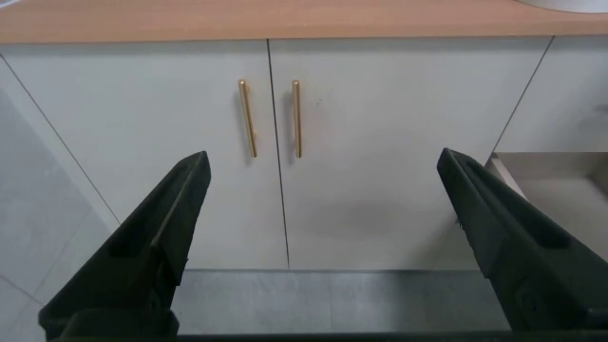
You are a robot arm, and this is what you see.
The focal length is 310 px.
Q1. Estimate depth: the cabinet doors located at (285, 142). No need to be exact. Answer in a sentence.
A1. The depth of the cabinet doors located at (285, 142) is 568 mm.

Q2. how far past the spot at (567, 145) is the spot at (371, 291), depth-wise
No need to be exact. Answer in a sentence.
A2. From the viewpoint, the spot at (371, 291) is farther than the spot at (567, 145) by approximately 377 mm.

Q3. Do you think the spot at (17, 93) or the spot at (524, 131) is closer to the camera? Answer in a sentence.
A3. Between the spot at (17, 93) and the spot at (524, 131), the one closer to the camera is the spot at (17, 93).

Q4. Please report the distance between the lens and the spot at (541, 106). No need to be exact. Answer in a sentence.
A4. The camera is separated from the spot at (541, 106) by 522 mm.

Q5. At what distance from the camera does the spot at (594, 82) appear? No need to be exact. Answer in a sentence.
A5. In this image, the depth of the spot at (594, 82) is roughly 490 mm.

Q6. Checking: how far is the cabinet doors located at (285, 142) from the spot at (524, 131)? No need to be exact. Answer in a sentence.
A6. The estimated distance from the spot at (524, 131) to the cabinet doors located at (285, 142) is 432 mm.

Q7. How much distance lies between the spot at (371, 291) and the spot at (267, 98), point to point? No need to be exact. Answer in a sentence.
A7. The actual distance between the spot at (371, 291) and the spot at (267, 98) is close to 720 mm.

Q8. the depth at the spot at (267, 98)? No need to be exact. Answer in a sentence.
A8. As far as I can tell, the spot at (267, 98) is 500 mm from the camera.

